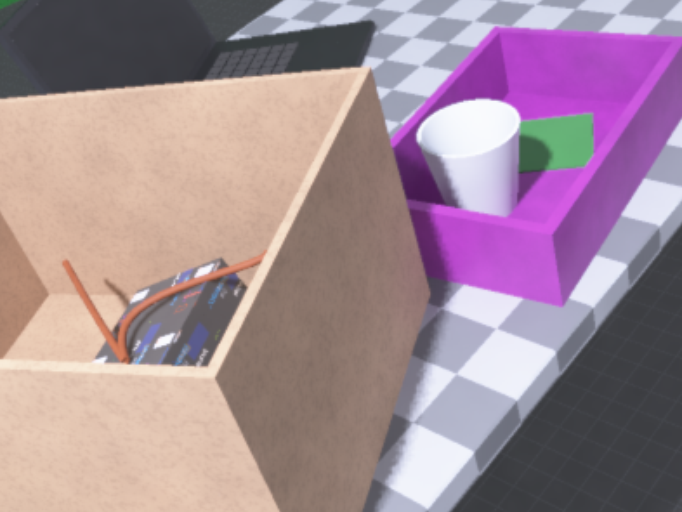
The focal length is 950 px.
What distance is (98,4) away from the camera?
1.100 metres

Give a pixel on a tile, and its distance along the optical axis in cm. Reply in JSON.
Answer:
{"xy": [556, 143], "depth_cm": 92.9}

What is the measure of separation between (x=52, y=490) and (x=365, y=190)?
11.21 inches

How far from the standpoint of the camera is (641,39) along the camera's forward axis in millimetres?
902

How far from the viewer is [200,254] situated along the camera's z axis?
851 millimetres

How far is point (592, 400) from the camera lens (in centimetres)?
155.2

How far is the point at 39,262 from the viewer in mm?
924

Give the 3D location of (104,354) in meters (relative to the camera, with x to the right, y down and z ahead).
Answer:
(-0.187, 0.079, 0.757)

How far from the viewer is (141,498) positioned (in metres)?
0.569

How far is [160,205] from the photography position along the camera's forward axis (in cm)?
82.4

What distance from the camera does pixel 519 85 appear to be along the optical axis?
3.329 feet

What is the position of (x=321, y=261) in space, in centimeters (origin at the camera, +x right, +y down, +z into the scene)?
(-1.2, 0.3, 59.4)

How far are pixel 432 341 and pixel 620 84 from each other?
14.13 inches

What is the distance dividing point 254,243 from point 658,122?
38.1 centimetres

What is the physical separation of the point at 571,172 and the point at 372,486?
0.378 m

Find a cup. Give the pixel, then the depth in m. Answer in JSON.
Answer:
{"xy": [481, 170], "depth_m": 0.814}
